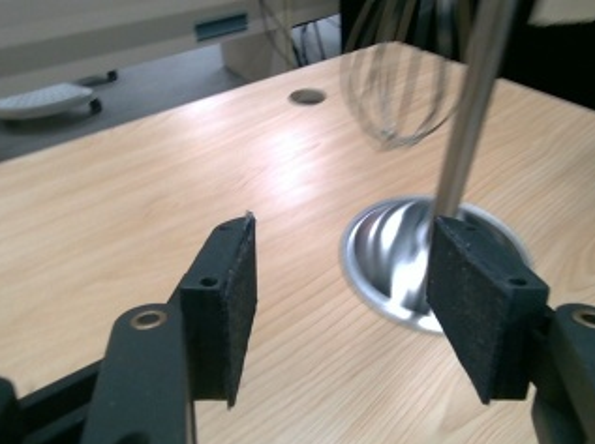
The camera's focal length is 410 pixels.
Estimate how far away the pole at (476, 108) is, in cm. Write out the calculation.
Real size: about 1.7 cm
Opposite edges: (458, 104), (487, 111)
Apparent size = sqrt((487 - 458)^2 + (111 - 104)^2) = 30 px
Depth = focal length * real size / apparent size = 410 * 1.7 / 30 = 23.2 cm
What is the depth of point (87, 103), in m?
1.825
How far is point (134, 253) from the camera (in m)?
0.337
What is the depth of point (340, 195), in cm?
38.8
